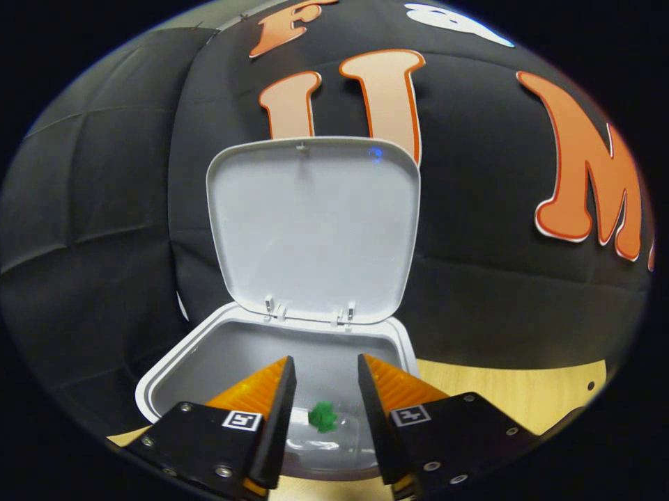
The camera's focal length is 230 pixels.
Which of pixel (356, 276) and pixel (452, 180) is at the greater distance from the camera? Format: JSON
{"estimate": "pixel (452, 180)"}
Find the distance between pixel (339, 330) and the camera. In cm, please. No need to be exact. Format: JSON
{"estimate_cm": 21}
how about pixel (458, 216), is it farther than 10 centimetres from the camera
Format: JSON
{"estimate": true}
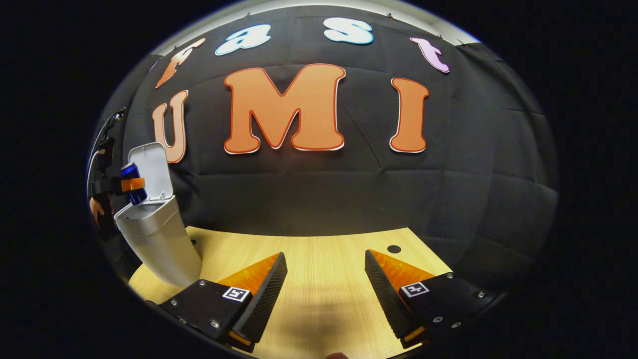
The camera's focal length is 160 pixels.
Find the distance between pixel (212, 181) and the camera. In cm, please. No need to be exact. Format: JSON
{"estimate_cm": 48}
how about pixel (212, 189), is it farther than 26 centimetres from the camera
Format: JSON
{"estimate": true}
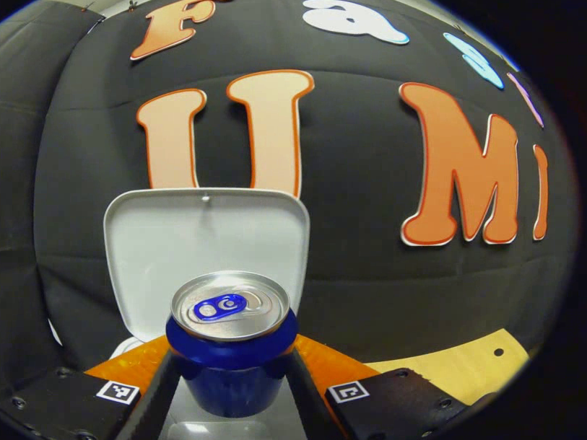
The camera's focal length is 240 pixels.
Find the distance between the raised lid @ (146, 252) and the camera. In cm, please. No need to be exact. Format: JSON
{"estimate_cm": 19}
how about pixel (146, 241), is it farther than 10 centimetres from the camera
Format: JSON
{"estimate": true}
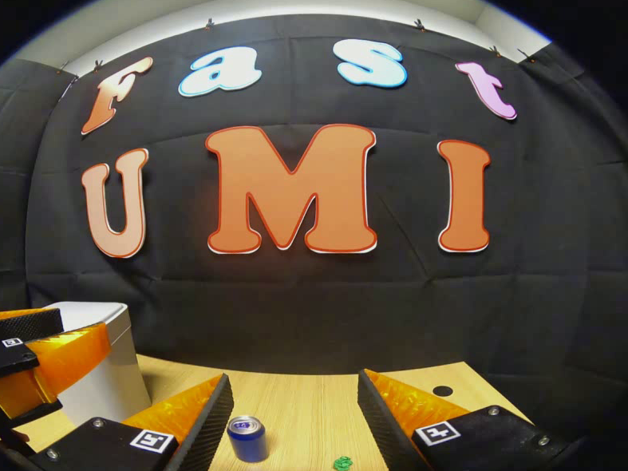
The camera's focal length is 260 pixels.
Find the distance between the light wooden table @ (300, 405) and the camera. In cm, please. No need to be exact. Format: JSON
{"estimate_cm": 46}
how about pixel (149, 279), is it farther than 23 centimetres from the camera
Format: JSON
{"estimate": true}
